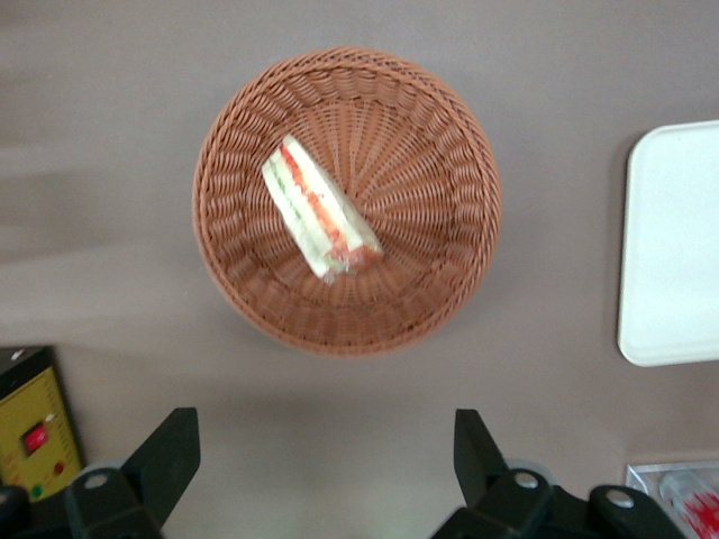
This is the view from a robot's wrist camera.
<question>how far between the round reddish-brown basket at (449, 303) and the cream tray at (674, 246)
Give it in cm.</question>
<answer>26</answer>
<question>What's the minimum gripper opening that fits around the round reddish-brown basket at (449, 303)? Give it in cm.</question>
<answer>29</answer>
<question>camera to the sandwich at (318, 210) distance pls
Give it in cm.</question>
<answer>37</answer>
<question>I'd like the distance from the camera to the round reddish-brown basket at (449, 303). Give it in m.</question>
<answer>0.44</answer>
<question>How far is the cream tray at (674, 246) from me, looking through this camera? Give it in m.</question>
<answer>0.47</answer>
